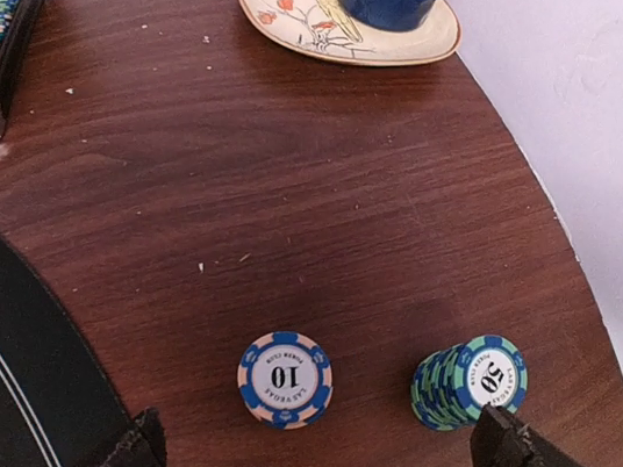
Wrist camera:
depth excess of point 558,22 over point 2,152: 4.8 cm
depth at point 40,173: 20.7 cm
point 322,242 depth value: 21.8 cm
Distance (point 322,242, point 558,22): 27.6 cm
